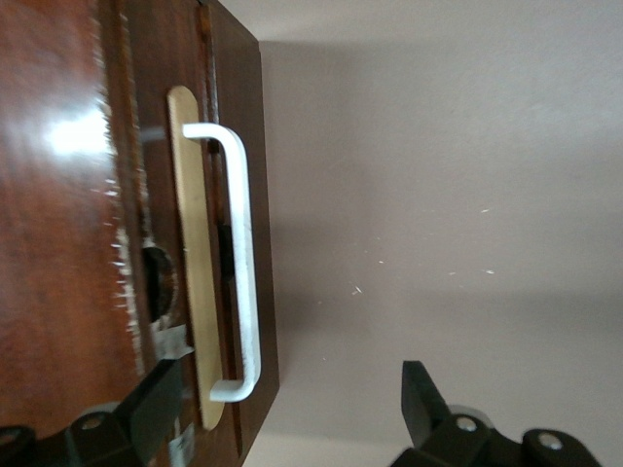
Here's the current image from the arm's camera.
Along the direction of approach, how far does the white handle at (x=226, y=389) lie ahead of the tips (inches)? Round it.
2in.
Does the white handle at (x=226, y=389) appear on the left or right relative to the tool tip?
Left.
